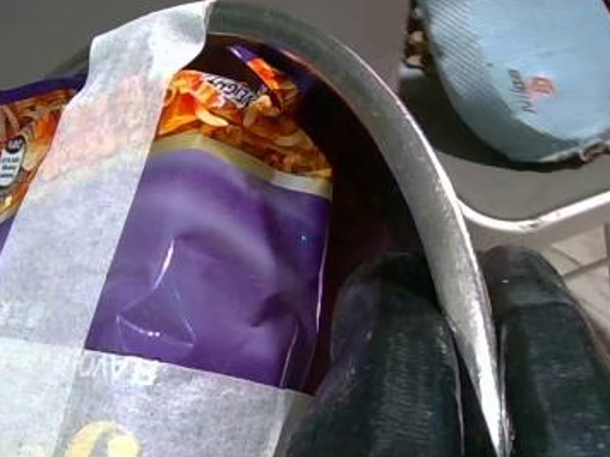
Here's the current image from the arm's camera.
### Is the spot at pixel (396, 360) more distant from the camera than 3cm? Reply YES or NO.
YES

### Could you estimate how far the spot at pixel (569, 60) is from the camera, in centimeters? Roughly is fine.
I'd say 83cm.

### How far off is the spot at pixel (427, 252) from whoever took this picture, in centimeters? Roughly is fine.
Approximately 9cm.

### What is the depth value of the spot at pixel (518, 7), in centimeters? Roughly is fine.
The spot at pixel (518, 7) sits about 82cm away.

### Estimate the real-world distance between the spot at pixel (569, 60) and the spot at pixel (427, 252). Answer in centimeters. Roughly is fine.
~84cm

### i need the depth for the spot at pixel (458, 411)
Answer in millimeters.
Its depth is about 62mm.

